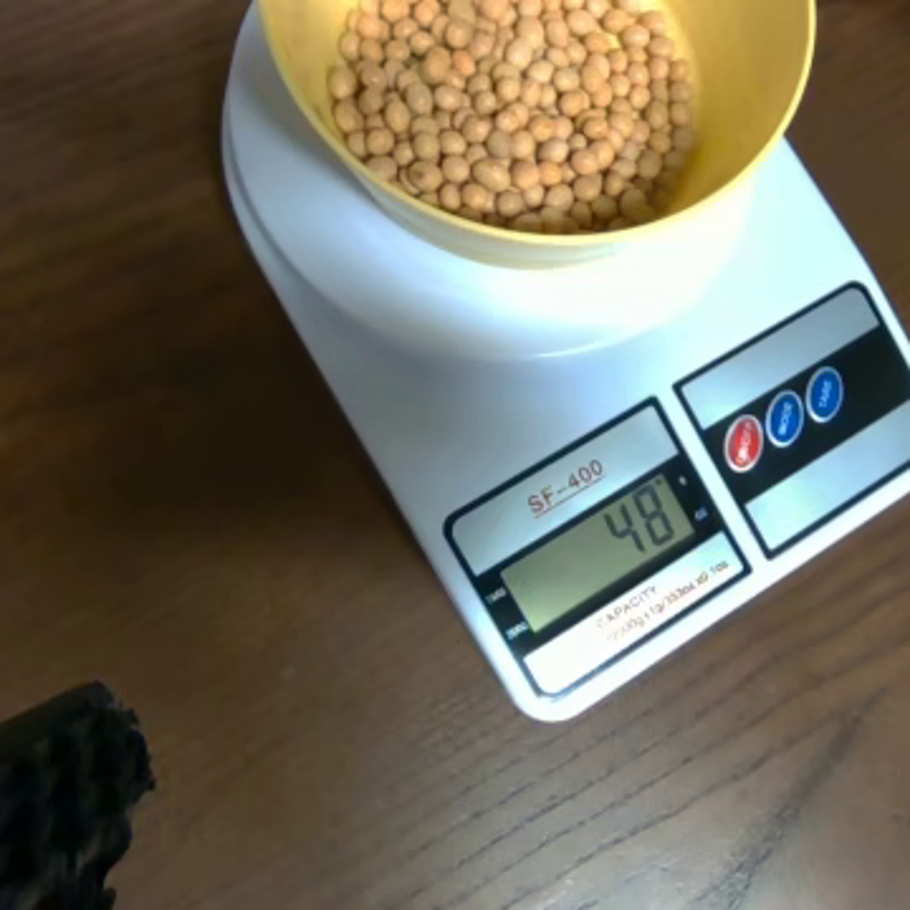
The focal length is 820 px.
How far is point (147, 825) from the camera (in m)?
0.209
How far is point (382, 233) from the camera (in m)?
0.208
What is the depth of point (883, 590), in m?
0.247
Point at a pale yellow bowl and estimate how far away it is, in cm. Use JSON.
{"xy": [772, 54], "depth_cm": 18.6}
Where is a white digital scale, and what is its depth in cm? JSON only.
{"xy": [630, 463], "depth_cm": 22.1}
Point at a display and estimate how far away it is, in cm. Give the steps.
Position in the image: (610, 544)
Opposite edges: (516, 603), (675, 503)
Apparent size = √((675 − 516)² + (603 − 503)²) = 188 px
True size ≈ 5.0 cm
Depth = focal length × true size / apparent size = 820 × 5.0 / 188 = 21.8 cm
